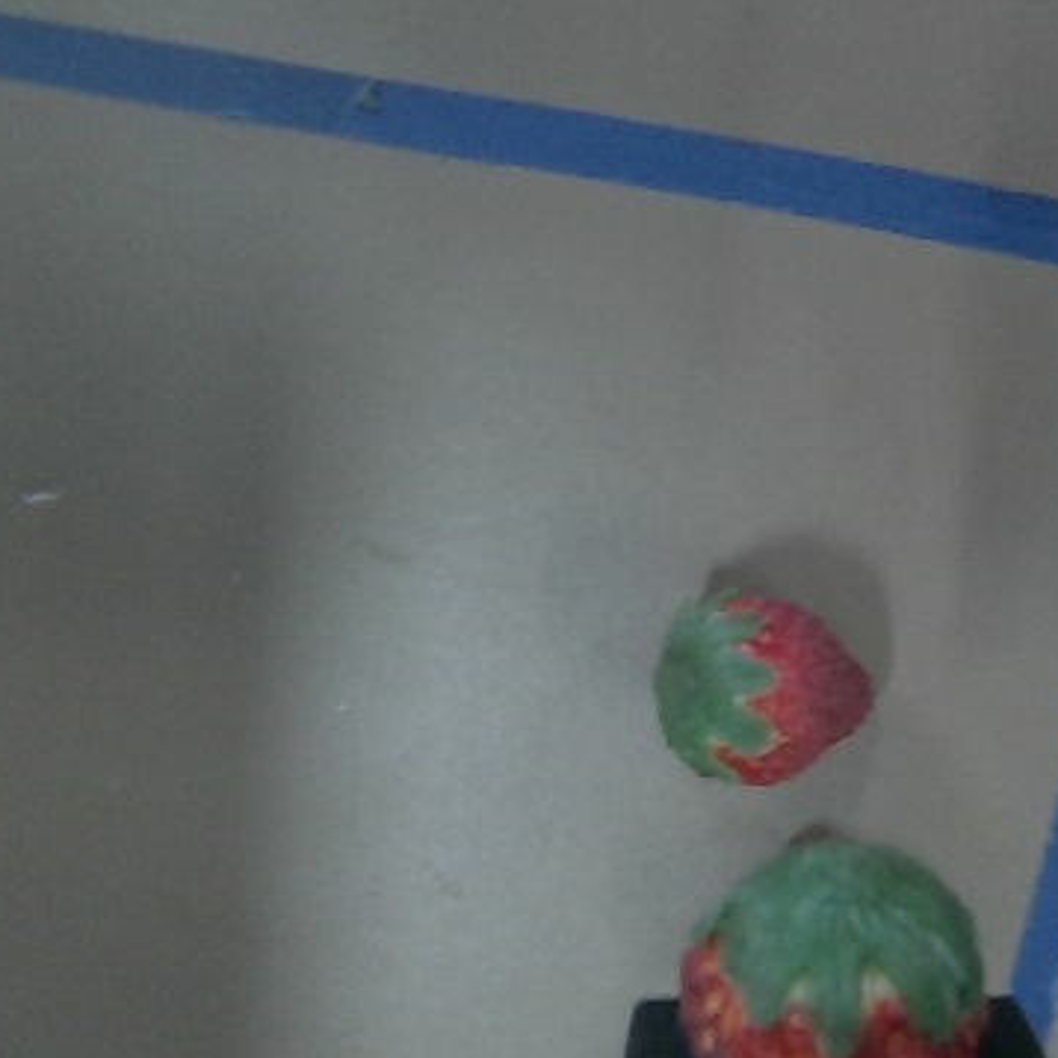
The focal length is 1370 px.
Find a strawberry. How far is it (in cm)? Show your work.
Location: (831, 1003)
Opposite edges: (683, 975), (979, 1044)
Apparent size = sqrt((979 - 683)^2 + (1044 - 975)^2) = 304 px
True size: about 3.2 cm
Depth = focal length * true size / apparent size = 1370 * 3.2 / 304 = 14.4 cm
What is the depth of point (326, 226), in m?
0.221
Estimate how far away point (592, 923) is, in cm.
25.3
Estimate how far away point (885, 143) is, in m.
0.213
